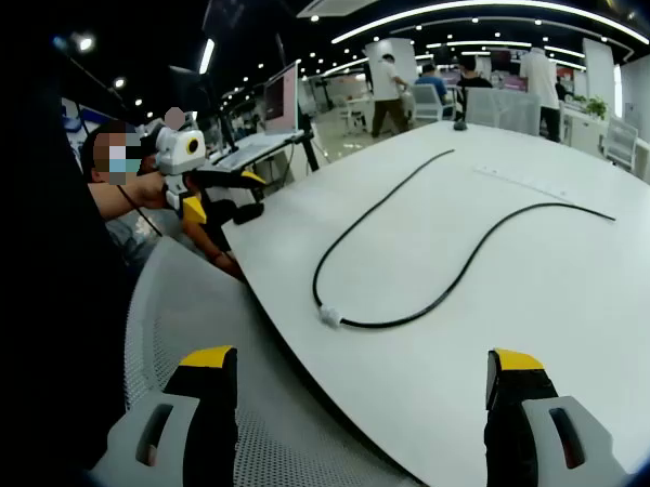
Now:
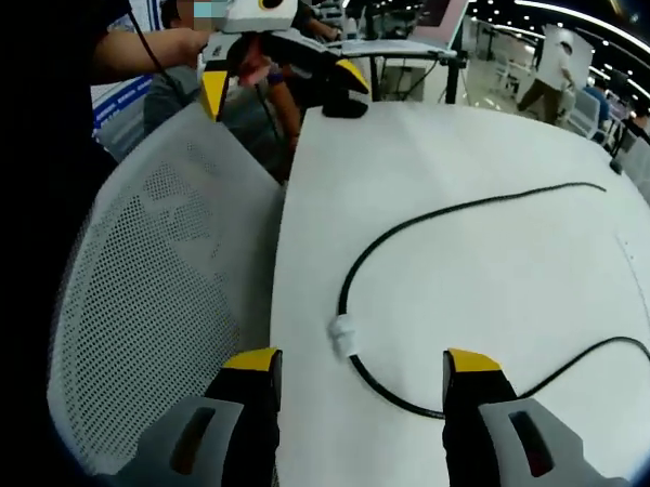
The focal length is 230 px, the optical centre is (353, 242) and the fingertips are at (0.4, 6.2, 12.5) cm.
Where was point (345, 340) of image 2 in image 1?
[332, 315]
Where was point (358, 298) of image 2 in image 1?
[325, 296]
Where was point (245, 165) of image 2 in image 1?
[212, 271]
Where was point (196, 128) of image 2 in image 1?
[173, 253]
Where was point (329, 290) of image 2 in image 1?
[306, 300]
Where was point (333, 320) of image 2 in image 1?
[319, 312]
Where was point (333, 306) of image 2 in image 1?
[313, 306]
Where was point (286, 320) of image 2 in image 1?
[292, 330]
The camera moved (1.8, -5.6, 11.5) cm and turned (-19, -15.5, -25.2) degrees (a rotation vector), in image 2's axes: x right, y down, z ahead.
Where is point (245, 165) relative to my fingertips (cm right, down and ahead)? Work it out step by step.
Match in image 1: (212, 271)
Lens distortion: too large to triangulate
Depth ≈ 25.7 cm
Right of the camera ≈ -13.8 cm
Down from the camera ≈ -9.8 cm
Offset = (right, down, depth) − fingertips = (-13.8, -9.8, 25.7) − (0.4, 6.2, 12.5) = (-14.2, -16.0, 13.2) cm
Would the fingertips close on that exact spot? no
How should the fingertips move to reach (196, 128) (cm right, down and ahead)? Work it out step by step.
Match in image 1: (173, 253)
Lens distortion: too large to triangulate
Depth ≈ 18.5 cm
Right of the camera ≈ -17.3 cm
Down from the camera ≈ -12.6 cm
Offset = (right, down, depth) − fingertips = (-17.3, -12.6, 18.5) − (0.4, 6.2, 12.5) = (-17.7, -18.8, 6.0) cm
Would the fingertips close on that exact spot? no
